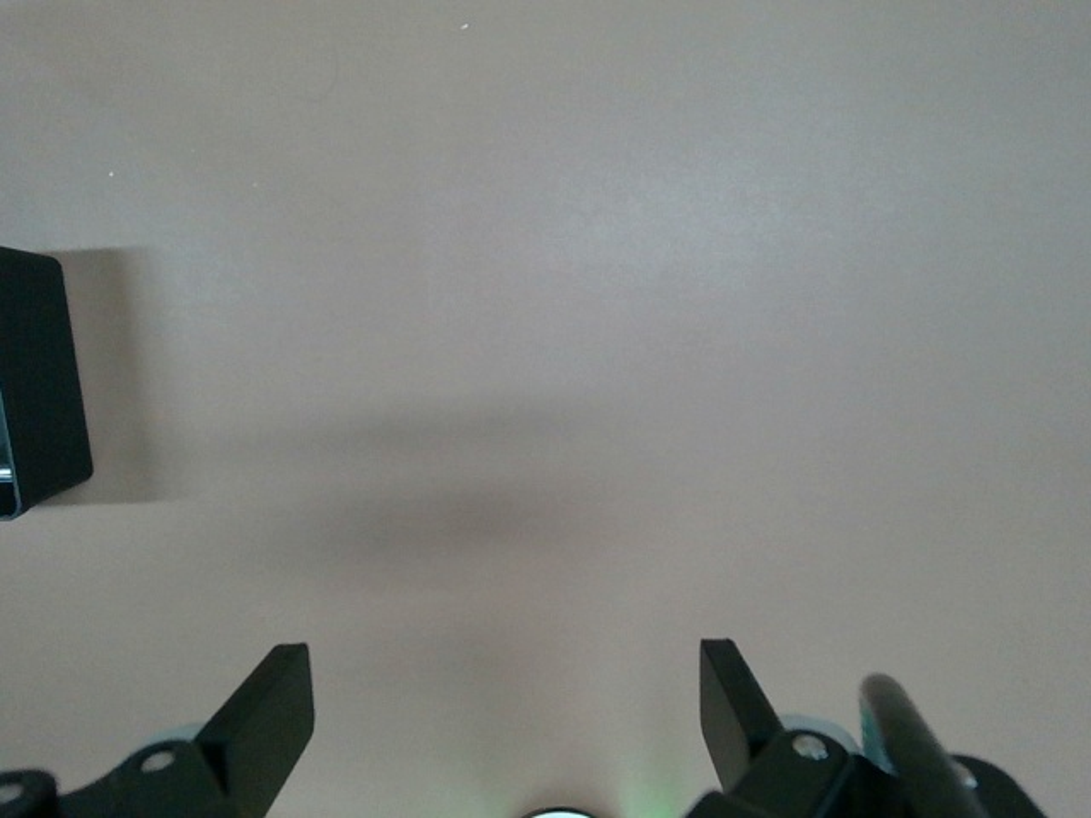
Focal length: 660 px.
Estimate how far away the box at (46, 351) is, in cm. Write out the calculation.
Physical size ≈ 22.8 cm
Edges: (46, 256), (46, 500)
Size in pixels = 500 - 256 = 244 px
Depth = focal length × physical size / size in pixels = 660 × 22.8 / 244 = 61.7 cm
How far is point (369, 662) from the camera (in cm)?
69.5
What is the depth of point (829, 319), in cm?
61.6
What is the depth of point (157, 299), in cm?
64.2
